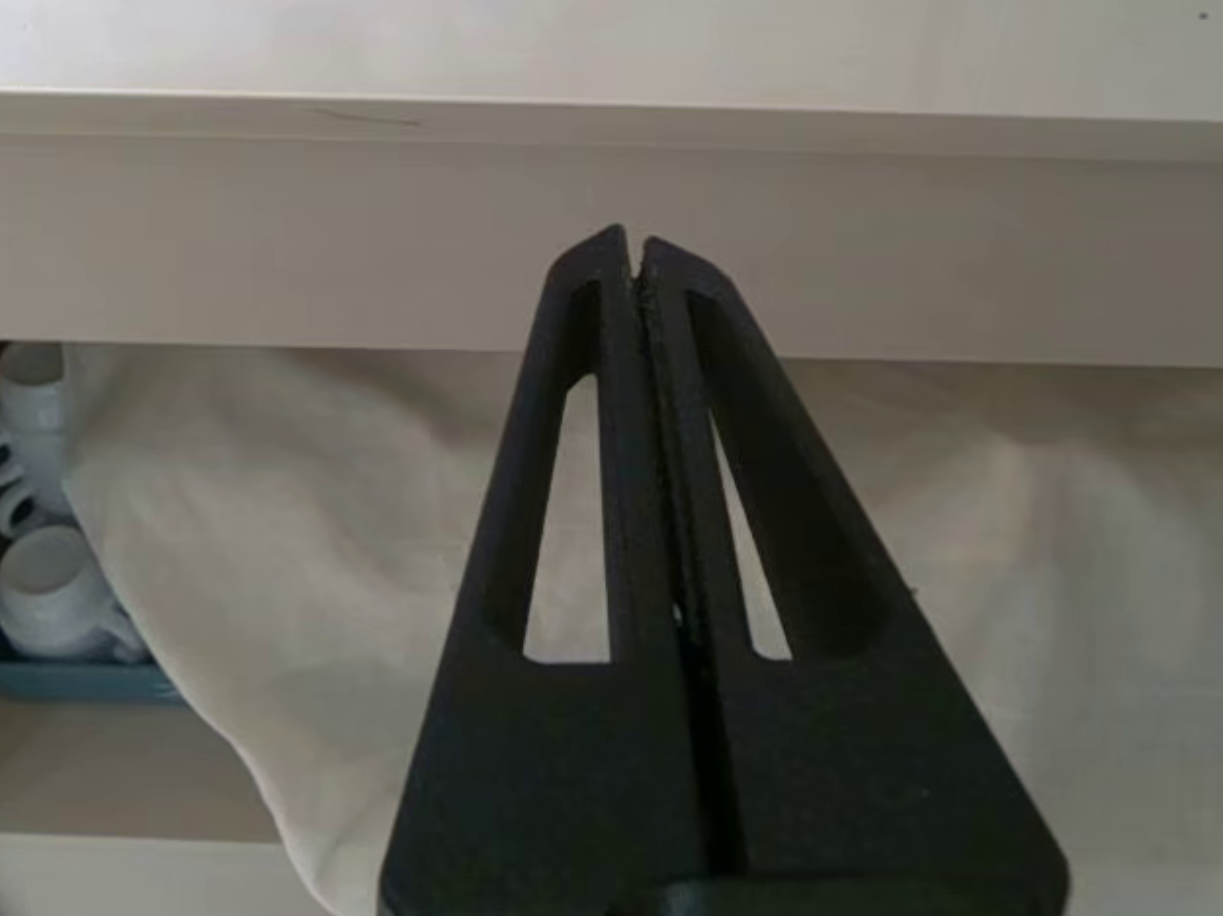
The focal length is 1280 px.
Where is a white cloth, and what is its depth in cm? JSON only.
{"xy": [1110, 504], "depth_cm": 63.1}
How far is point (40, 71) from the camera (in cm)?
35.8
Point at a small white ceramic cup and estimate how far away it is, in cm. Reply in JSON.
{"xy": [59, 612], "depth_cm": 72.0}
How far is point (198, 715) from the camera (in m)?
0.670
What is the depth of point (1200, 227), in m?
0.374
